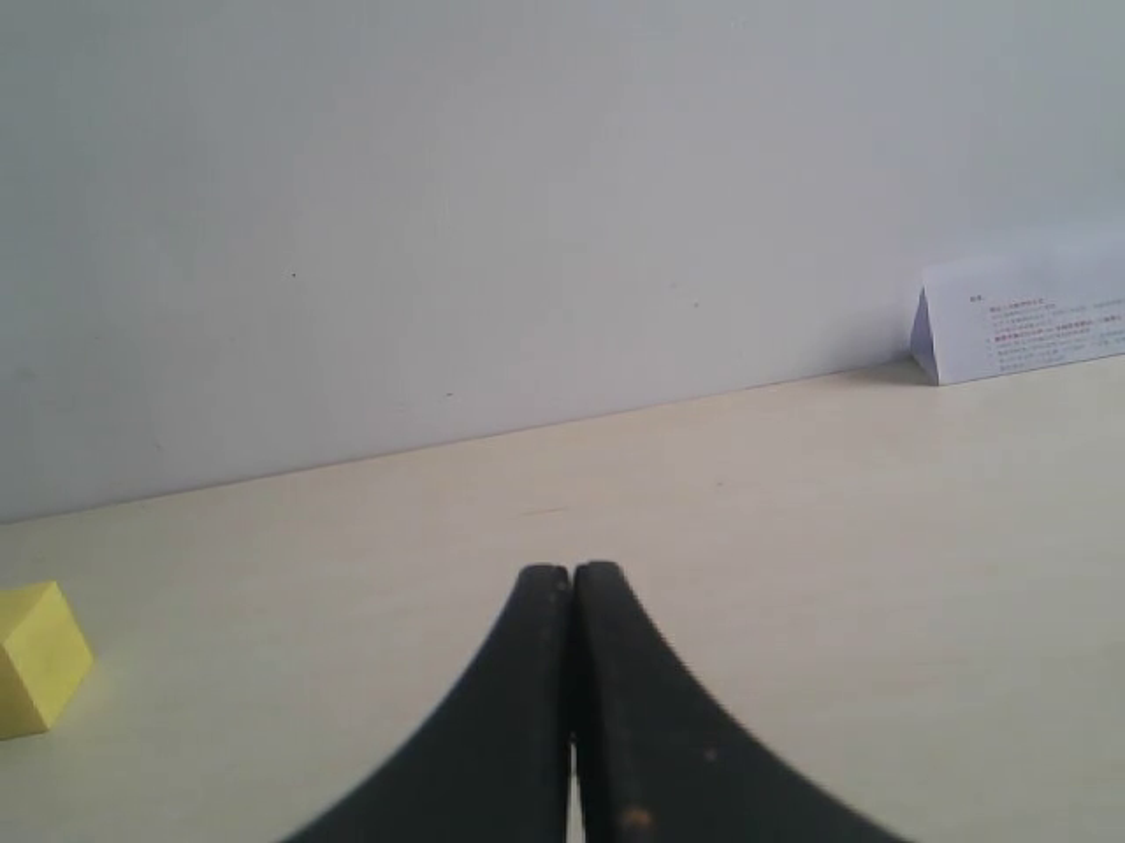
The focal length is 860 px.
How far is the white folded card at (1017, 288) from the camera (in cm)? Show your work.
Real size ≈ 10.5 cm
Endpoints: (1008, 236), (1031, 369)
Size in the image = √((1031 − 1008)² + (369 − 236)²) = 135 px
Distance from the camera = focal length × real size ÷ size in the image = 860 × 10.5 ÷ 135 = 66.9 cm
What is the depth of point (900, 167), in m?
0.646
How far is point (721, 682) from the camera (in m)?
0.383
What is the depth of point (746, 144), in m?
0.636
